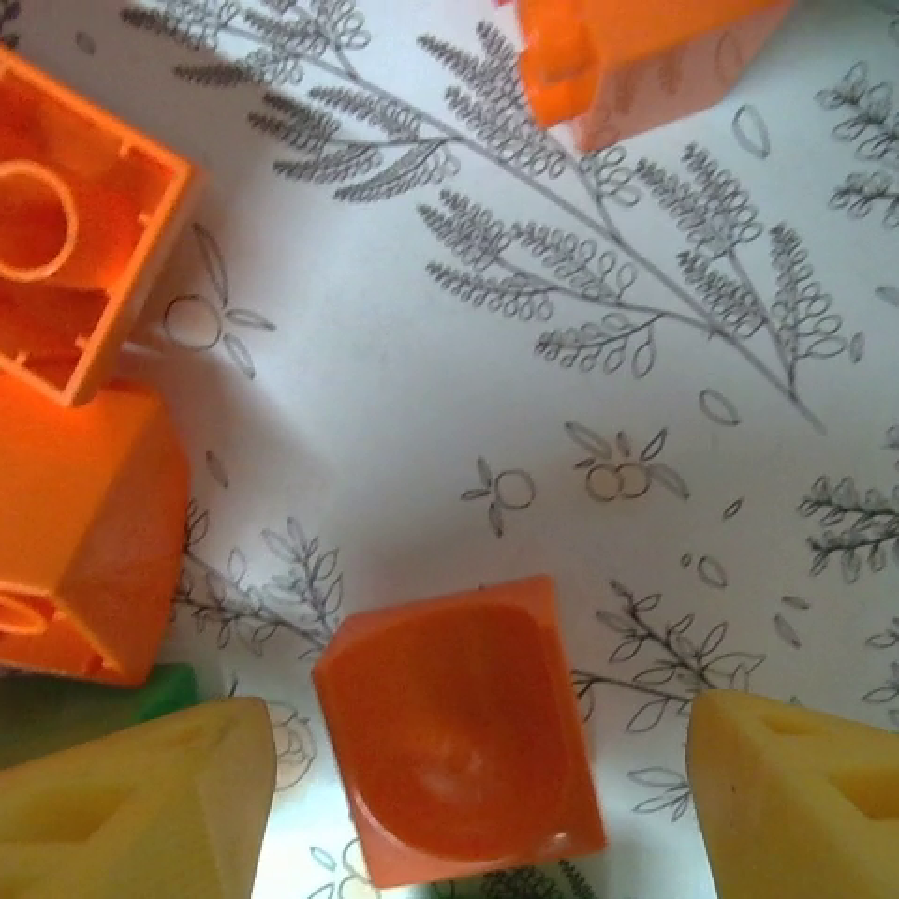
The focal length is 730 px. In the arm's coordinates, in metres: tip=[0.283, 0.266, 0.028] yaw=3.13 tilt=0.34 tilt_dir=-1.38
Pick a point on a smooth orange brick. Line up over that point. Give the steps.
Smooth orange brick: at (444, 693)
Spot straight below the gripper: (483, 719)
Gap right in the image ≈ -0.006 m
Gap up in the image ≈ 0.003 m
Image right, in the arm's axes = (cos(yaw), sin(yaw)) = (cos(3.13), sin(3.13)) = (-1.000, 0.012)
Image up, in the arm's axes = (-sin(yaw), cos(yaw)) = (-0.012, -1.000)
Move = gap right × image right + gap up × image up = -0.006 × (-1.000, 0.012) + 0.003 × (-0.012, -1.000) = (0.006, -0.003) m
New position = tip + move = (0.283, 0.266) + (0.006, -0.003) = (0.289, 0.263) m
Distance to move = √(0.006² + (-0.003)²) = 0.007 m
Lined up before the move (within 0.02 m)? 0.007 < 0.02, so yes
